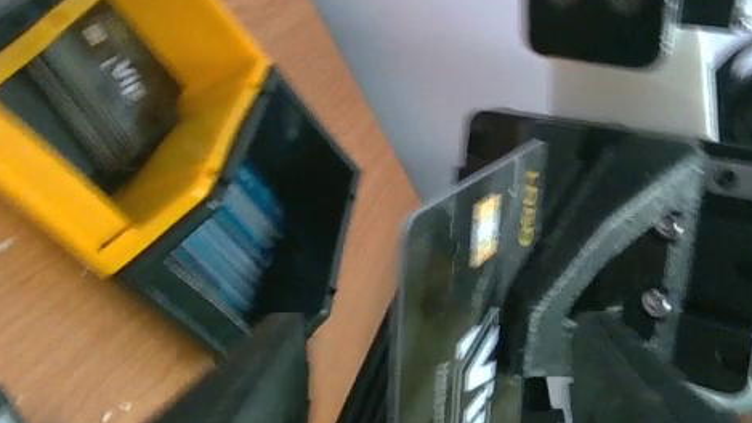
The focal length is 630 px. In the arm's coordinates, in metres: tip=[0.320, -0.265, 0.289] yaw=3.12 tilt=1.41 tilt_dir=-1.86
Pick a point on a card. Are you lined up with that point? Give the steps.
Card: pixel (457, 351)
Where the gripper would land if it went straight down: (429, 353)
Error right in the picture ≈ 0.011 m
Error up in the picture ≈ 0.004 m
Picture right, in the arm's axes = (cos(yaw), sin(yaw)) = (cos(3.12), sin(3.12)) = (-1.000, 0.022)
Picture up, in the arm's axes = (-sin(yaw), cos(yaw)) = (-0.022, -1.000)
Move = error right × picture right + error up × picture up = 0.011 × (-1.000, 0.022) + 0.004 × (-0.022, -1.000) = (-0.011, -0.004) m
Target = tip + move = (0.320, -0.265) + (-0.011, -0.004) = (0.309, -0.269) m
Distance to move = √((-0.011)² + (-0.004)²) = 0.012 m
Lined up (within 0.02 m)? 0.012 < 0.02, so yes
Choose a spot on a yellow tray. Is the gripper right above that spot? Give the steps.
Yellow tray: pixel (162, 96)
Where the gripper would land if it went straight down: (429, 353)
Error right in the picture ≈ 0.067 m (as if seen from straight overhead; perspective puts the point's pixel left of the landing spot)
Error up in the picture ≈ 0.283 m
Picture right, in the arm's axes = (cos(yaw), sin(yaw)) = (cos(3.12), sin(3.12)) = (-1.000, 0.022)
Picture up, in the arm's axes = (-sin(yaw), cos(yaw)) = (-0.022, -1.000)
Move = error right × picture right + error up × picture up = 0.067 × (-1.000, 0.022) + 0.283 × (-0.022, -1.000) = (-0.073, -0.282) m
Target = tip + move = (0.320, -0.265) + (-0.073, -0.282) = (0.247, -0.547) m
Distance to move = √((-0.073)² + (-0.282)²) = 0.291 m
Lined up (within 0.02 m)? 0.291 ≥ 0.02, so no
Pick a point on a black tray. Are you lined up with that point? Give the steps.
Black tray: pixel (249, 234)
Where the gripper would land if it went straight down: (429, 353)
Error right in the picture ≈ 0.169 m (as if seen from straight overhead; perspective puts the point's pixel left of the landing spot)
Error up in the picture ≈ 0.231 m
Picture right, in the arm's axes = (cos(yaw), sin(yaw)) = (cos(3.12), sin(3.12)) = (-1.000, 0.022)
Picture up, in the arm's axes = (-sin(yaw), cos(yaw)) = (-0.022, -1.000)
Move = error right × picture right + error up × picture up = 0.169 × (-1.000, 0.022) + 0.231 × (-0.022, -1.000) = (-0.174, -0.227) m
Target = tip + move = (0.320, -0.265) + (-0.174, -0.227) = (0.146, -0.492) m
Distance to move = √((-0.174)² + (-0.227)²) = 0.286 m
Lined up (within 0.02 m)? 0.286 ≥ 0.02, so no
